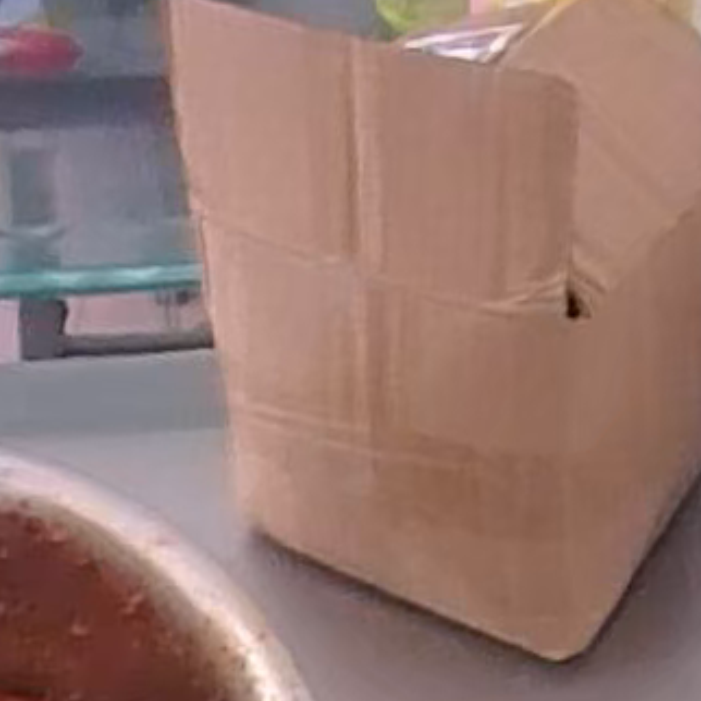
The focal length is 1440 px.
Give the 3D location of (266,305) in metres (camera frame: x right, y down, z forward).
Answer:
(-0.033, -0.018, 0.574)

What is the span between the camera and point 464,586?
602mm

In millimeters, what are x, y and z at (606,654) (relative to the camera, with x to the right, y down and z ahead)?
(122, 144, 683)

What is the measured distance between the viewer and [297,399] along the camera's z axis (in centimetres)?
58.9

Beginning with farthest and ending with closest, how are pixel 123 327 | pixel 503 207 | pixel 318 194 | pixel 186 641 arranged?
pixel 123 327, pixel 318 194, pixel 503 207, pixel 186 641

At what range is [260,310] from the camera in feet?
1.899

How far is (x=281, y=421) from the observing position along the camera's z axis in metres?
0.603

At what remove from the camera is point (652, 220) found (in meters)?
0.537

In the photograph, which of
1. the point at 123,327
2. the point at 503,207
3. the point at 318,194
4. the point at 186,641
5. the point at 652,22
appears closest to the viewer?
the point at 186,641

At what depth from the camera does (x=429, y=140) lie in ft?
1.552

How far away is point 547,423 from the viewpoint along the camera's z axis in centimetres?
53.1

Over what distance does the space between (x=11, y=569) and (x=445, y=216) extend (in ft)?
0.610

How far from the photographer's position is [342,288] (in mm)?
537

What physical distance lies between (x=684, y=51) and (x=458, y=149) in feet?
0.538

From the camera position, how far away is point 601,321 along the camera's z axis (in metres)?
0.509

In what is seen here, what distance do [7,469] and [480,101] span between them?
0.634 feet

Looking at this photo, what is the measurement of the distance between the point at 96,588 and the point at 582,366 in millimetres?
183

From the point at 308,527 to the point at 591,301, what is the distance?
0.645 ft

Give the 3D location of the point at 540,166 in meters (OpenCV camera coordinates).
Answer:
(0.062, -0.059, 0.459)

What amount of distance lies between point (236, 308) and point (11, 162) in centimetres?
48.8

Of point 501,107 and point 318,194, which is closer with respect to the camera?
point 501,107

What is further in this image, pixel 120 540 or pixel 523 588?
pixel 523 588

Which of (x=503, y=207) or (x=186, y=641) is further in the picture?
(x=503, y=207)
